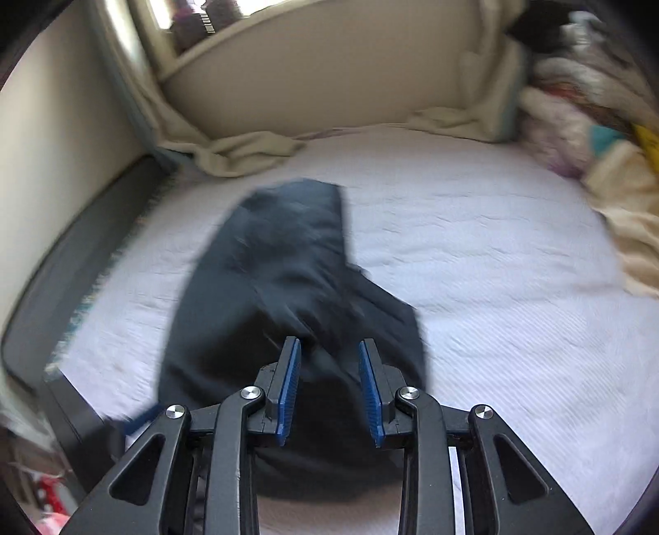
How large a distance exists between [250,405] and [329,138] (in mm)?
787

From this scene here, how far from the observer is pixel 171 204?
2.443 feet

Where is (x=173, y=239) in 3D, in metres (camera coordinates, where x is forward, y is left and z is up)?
(0.555, 0.382, 0.105)

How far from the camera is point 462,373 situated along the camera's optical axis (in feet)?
0.687

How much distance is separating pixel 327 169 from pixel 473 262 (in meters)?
0.388

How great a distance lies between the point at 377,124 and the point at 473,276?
66.1cm

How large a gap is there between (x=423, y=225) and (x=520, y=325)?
19.0cm

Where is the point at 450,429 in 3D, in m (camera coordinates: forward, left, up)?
(0.060, -0.037, -0.044)

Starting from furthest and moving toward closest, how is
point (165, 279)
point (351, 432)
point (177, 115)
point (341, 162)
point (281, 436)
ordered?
point (177, 115) > point (341, 162) > point (165, 279) > point (351, 432) > point (281, 436)

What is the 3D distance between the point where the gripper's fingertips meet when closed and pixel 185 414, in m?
0.081

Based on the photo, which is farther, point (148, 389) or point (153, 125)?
point (153, 125)

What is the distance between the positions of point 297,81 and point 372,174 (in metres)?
0.550

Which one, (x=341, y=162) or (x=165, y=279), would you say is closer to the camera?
(x=165, y=279)

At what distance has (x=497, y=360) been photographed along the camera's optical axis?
7.90 inches

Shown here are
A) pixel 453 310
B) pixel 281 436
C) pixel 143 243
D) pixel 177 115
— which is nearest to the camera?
pixel 281 436

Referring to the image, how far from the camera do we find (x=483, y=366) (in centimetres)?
20.4

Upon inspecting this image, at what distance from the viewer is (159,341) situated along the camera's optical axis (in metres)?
0.335

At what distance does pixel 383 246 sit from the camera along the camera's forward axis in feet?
1.101

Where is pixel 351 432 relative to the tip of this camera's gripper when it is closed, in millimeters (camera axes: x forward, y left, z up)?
(4, -14, -54)

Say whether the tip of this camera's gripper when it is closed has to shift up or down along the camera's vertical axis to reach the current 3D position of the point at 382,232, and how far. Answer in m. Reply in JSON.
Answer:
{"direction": "up", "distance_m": 0.106}

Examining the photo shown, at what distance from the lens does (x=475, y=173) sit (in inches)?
14.79

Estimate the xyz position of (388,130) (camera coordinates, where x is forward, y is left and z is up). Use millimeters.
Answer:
(628, -182, 437)

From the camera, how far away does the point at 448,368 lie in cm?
21.8

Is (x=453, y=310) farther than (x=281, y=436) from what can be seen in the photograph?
Yes

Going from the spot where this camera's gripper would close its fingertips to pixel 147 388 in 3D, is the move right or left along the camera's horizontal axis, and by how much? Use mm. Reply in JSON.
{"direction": "left", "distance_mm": 258}

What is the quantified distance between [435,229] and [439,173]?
160mm

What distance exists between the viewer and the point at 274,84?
2.246 ft
